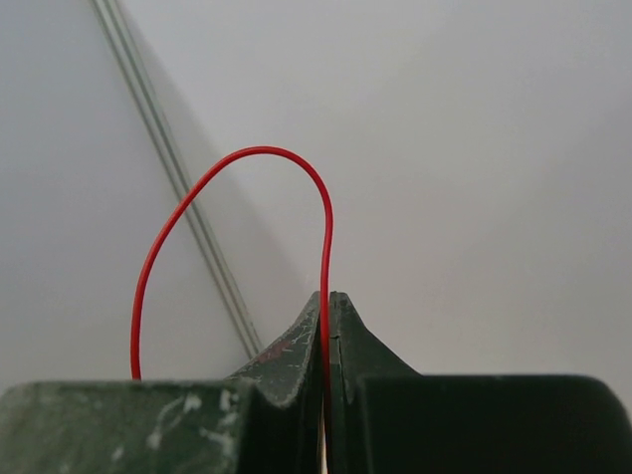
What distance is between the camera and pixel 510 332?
1.812 feet

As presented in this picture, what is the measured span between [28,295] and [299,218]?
46.7 centimetres

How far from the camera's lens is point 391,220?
60.3 centimetres

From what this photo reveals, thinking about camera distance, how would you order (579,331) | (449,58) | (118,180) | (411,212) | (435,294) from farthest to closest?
(118,180), (435,294), (411,212), (579,331), (449,58)

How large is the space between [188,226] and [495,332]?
0.645 m

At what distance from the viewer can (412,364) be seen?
71.6cm

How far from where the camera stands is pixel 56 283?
2.513 feet

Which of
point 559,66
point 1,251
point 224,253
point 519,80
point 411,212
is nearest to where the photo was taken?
point 559,66

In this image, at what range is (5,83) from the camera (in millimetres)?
705

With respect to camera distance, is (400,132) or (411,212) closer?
(400,132)

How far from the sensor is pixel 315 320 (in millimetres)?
112

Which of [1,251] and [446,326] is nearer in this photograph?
[446,326]

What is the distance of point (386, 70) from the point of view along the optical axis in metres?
0.503

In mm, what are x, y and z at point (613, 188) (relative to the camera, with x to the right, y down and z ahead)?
(287, -47, 394)

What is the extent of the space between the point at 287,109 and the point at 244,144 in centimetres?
13.5

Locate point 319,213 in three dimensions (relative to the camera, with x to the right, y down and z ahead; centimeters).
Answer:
(0.8, -3.8, 69.6)

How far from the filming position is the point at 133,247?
2.804ft

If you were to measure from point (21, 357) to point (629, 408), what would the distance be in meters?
0.895

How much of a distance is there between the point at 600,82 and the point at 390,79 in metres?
0.221

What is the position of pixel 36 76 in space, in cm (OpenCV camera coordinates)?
(-45.8, -26.4, 73.0)

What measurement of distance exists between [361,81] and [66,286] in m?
0.619

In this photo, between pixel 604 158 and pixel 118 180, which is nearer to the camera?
pixel 604 158

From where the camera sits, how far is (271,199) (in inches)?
30.00
